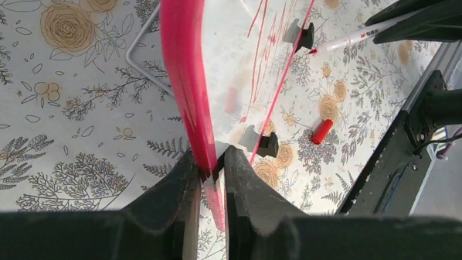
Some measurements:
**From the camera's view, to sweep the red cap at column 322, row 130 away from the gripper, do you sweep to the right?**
yes

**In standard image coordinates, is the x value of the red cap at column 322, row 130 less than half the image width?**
no

